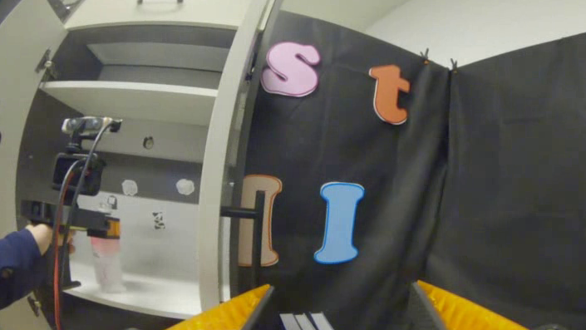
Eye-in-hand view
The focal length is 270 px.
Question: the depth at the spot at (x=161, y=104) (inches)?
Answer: 20.5in

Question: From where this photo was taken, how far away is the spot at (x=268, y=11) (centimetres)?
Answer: 49.6cm

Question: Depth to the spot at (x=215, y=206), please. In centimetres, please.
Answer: 18.4cm

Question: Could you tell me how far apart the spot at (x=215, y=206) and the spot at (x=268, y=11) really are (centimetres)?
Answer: 52.1cm

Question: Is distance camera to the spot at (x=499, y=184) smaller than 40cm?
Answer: No

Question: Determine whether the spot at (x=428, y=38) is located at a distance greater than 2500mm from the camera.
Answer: No

